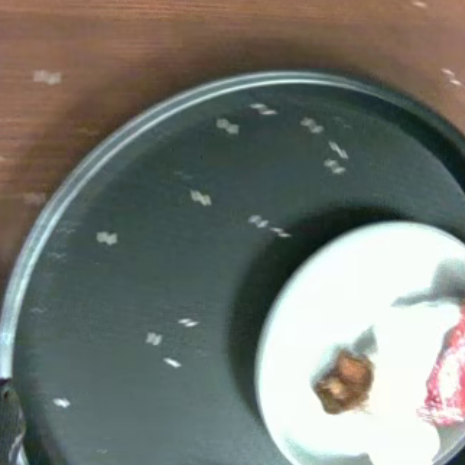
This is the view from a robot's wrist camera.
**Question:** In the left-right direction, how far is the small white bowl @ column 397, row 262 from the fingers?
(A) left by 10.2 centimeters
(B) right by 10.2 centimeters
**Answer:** (B) right by 10.2 centimeters

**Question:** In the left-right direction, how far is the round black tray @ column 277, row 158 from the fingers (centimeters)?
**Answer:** Right by 1.6 centimeters

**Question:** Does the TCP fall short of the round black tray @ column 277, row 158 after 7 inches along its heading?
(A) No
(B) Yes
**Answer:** (B) Yes

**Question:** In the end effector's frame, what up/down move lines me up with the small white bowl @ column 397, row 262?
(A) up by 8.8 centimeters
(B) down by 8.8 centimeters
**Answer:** (B) down by 8.8 centimeters

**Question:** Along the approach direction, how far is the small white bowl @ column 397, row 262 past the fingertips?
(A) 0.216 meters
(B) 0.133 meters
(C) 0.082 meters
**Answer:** (A) 0.216 meters

